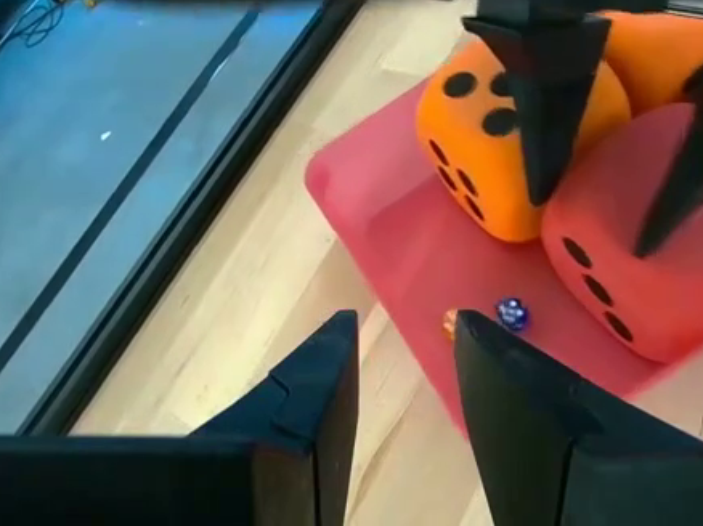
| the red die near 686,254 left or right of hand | right |
